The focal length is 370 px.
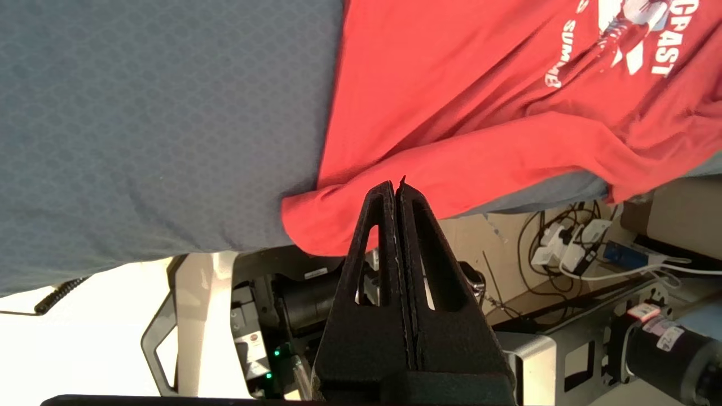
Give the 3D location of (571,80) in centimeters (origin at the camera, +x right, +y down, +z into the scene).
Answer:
(17.0, -10.0, 29.1)

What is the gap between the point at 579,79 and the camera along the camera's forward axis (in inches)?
11.46

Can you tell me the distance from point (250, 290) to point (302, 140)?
473 millimetres

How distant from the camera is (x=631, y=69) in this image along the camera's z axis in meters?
0.315

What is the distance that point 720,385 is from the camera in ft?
1.282

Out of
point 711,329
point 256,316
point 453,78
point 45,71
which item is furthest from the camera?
point 711,329

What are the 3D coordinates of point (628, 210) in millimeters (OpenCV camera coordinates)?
(951, 12, 1281)

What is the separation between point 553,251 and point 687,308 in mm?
390

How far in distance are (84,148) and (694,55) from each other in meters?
0.486

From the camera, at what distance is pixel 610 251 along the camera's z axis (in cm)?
127.4

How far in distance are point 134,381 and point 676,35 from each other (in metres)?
1.078

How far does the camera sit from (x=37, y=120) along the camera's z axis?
0.586 ft

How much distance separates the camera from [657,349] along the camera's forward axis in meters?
0.426

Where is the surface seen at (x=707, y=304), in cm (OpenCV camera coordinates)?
(102.0, 28.7, 106.0)

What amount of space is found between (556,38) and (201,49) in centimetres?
24.5

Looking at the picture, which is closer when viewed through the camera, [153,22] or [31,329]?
[153,22]

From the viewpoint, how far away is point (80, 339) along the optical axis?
0.742 m

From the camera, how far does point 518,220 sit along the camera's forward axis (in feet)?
3.639

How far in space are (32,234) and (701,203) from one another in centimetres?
145.7

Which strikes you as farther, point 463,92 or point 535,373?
point 535,373

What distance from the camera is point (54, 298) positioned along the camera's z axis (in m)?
0.691

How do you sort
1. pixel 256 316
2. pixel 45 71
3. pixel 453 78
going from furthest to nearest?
pixel 256 316
pixel 453 78
pixel 45 71

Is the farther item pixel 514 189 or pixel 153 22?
pixel 514 189
